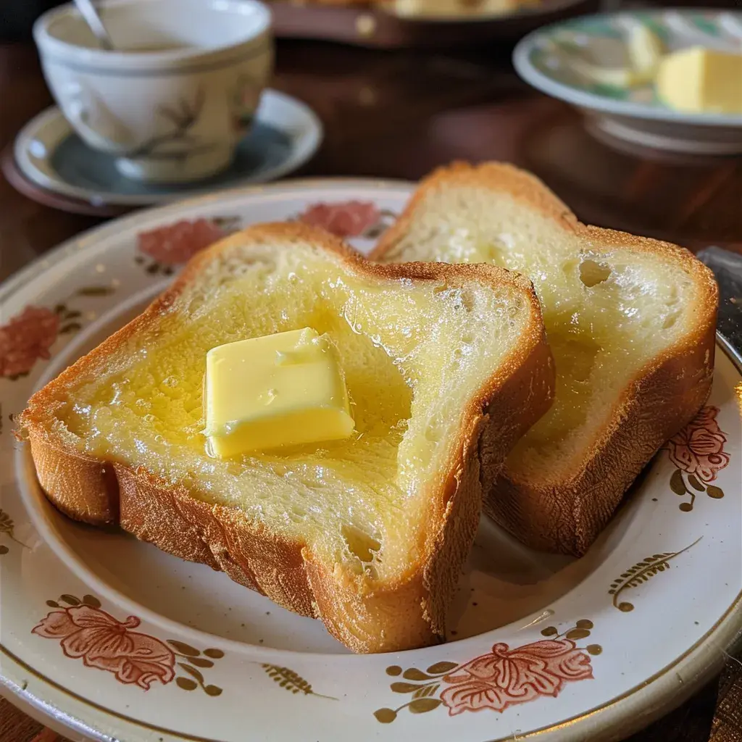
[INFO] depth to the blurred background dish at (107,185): 43.6 cm
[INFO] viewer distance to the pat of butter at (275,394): 27.1 cm
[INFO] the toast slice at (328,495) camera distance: 26.7 cm
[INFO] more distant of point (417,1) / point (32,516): point (417,1)
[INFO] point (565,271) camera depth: 30.7 cm
